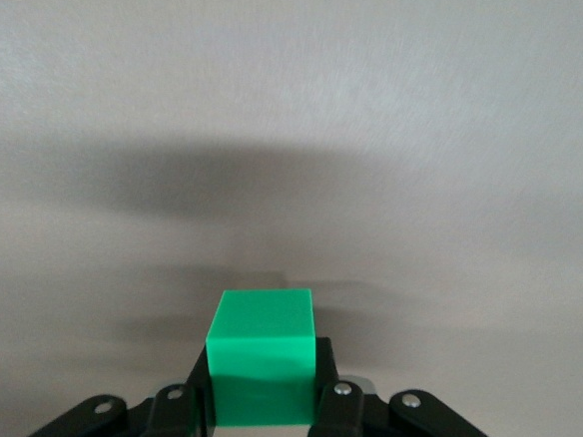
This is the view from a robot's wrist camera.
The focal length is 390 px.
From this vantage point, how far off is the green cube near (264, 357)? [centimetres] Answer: 12.1 centimetres
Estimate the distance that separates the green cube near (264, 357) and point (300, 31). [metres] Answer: 0.124 metres
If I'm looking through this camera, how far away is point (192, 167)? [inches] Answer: 6.6 inches
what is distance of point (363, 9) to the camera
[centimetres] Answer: 15.1 centimetres
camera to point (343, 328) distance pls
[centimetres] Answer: 18.0 centimetres
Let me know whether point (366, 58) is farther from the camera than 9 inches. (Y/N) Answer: N
